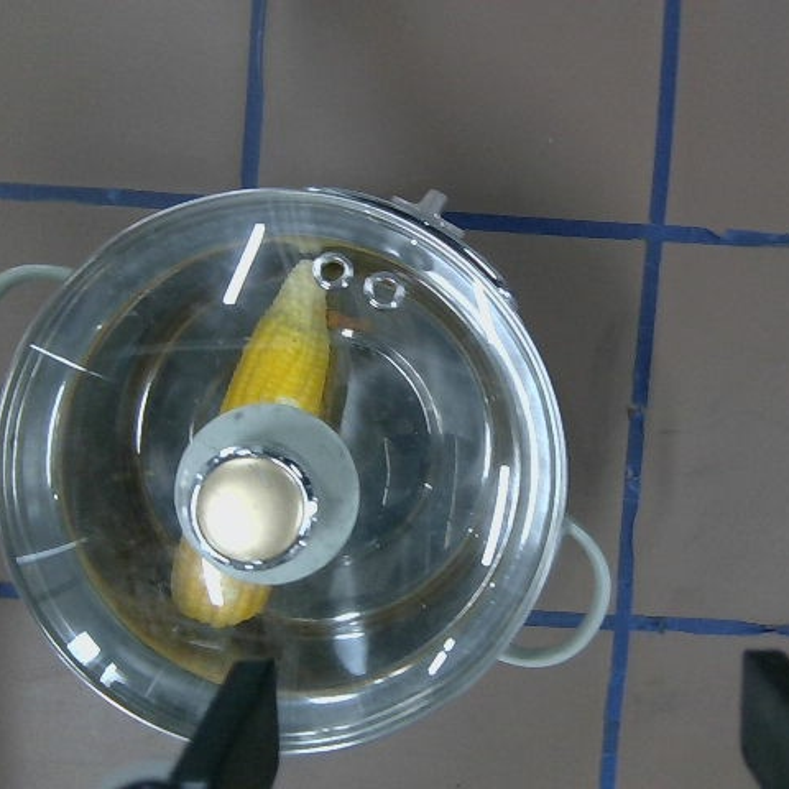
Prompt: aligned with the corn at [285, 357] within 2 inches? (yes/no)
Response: No

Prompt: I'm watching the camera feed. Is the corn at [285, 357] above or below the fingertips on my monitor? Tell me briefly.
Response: In the photo, the corn at [285, 357] is above the fingertips.

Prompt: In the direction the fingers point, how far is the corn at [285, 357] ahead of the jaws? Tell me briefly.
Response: The corn at [285, 357]: 8.3 inches.

